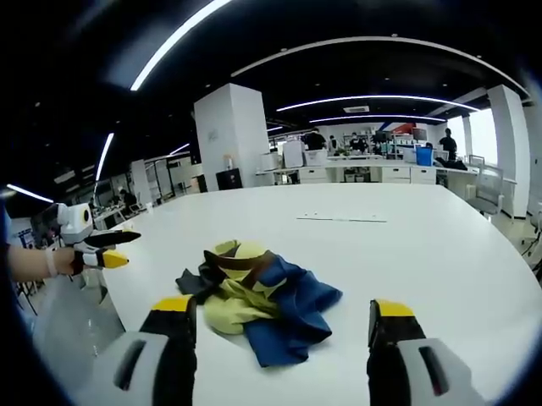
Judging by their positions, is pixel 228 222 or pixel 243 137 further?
pixel 243 137

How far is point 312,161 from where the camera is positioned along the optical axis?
234.6 centimetres

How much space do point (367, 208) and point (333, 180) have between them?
2211 mm

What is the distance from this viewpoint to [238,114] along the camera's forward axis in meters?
2.56

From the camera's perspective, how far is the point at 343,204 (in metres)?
0.67

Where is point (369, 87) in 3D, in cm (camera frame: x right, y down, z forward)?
(219.1, -316.6, 311.2)

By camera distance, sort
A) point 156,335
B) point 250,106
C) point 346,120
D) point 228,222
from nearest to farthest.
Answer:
point 156,335 < point 228,222 < point 250,106 < point 346,120

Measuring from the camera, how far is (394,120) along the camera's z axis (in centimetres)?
488.8

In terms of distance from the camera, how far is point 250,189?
1.35m

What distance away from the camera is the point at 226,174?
2662 millimetres

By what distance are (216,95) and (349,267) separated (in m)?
3.36

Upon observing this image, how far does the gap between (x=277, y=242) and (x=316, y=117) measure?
20.818 ft

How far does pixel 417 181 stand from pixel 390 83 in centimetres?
297.0

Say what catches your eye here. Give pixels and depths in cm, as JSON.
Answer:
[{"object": "garment", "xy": [254, 296], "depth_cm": 23.3}]

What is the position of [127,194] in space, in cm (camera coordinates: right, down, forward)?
(-432.9, -65.1, 369.6)

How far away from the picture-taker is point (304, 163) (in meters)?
2.44

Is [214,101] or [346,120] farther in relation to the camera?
[346,120]

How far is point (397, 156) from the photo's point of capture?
427.3 centimetres
